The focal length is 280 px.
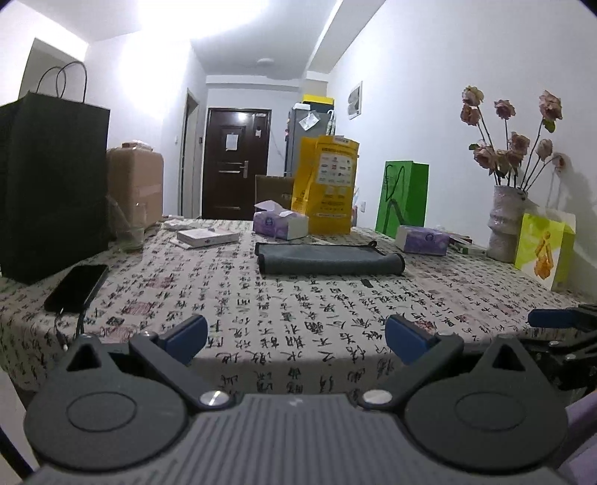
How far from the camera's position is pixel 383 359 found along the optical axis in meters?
0.271

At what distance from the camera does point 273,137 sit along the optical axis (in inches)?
181.13

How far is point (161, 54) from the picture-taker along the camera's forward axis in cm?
230.2

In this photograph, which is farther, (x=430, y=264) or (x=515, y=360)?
(x=430, y=264)

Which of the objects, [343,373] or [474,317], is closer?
[343,373]

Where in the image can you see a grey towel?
(328, 258)

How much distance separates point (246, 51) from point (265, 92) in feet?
4.076

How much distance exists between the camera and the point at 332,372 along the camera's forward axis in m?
0.262

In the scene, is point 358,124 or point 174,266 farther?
point 358,124

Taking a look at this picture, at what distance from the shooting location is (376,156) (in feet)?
6.696

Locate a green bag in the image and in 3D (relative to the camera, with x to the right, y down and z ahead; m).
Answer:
[401, 198], at (0.343, -0.168, 0.863)

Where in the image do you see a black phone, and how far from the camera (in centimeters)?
[77,287], 31.2 centimeters

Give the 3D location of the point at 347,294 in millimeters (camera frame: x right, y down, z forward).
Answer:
(78, 70, 425)

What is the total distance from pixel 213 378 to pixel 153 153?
70.2cm

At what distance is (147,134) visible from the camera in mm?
2496

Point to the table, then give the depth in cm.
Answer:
(261,310), 35.2 cm

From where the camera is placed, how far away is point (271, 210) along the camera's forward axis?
29.64 inches

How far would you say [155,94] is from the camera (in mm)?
2409

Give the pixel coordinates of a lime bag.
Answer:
[543,246]

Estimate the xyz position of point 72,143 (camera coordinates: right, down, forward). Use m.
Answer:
(-0.412, -0.194, 0.357)

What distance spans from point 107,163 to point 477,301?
0.830 metres

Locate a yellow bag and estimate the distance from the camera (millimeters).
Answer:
[325, 183], 798 millimeters

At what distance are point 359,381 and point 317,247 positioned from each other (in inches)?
15.99
